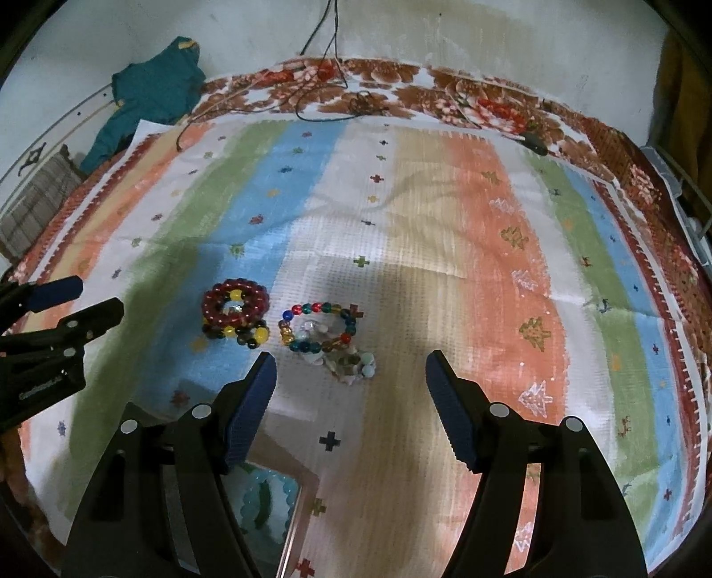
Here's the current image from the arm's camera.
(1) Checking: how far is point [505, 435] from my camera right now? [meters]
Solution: It's roughly 0.061 m from the lens.
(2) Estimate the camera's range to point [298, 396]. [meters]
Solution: 0.209 m from the camera.
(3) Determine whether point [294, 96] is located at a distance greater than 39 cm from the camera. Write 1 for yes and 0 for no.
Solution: 1
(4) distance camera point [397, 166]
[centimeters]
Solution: Roughly 39.5 cm.
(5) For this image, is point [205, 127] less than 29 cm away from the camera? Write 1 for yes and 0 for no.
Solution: 0
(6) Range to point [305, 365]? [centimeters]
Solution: 22.4 cm or so.
